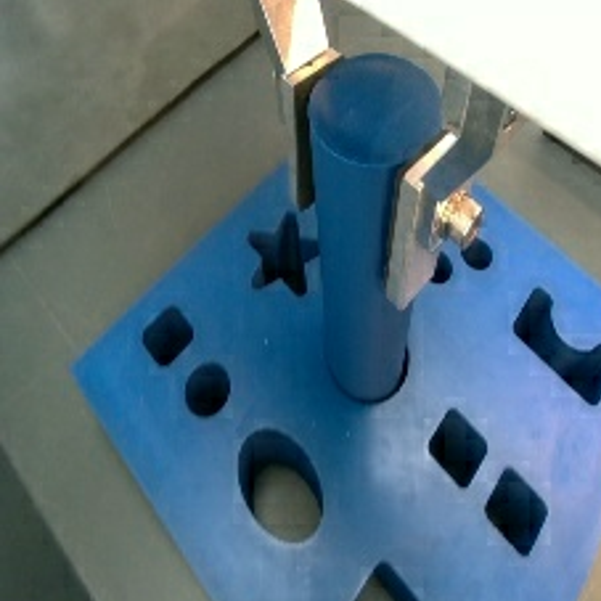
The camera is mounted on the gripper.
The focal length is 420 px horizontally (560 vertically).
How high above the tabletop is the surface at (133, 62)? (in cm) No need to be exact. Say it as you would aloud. three centimetres
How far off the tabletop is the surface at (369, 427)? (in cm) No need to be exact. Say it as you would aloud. five centimetres
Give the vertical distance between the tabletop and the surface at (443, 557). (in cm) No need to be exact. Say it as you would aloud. five centimetres
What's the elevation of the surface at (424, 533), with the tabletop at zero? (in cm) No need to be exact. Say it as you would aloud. five centimetres
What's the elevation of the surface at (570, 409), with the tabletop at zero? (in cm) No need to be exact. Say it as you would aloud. five centimetres
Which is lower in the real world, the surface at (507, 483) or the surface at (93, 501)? the surface at (93, 501)
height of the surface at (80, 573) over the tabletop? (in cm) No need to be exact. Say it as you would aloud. zero centimetres
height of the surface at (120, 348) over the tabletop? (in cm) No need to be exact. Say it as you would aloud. five centimetres
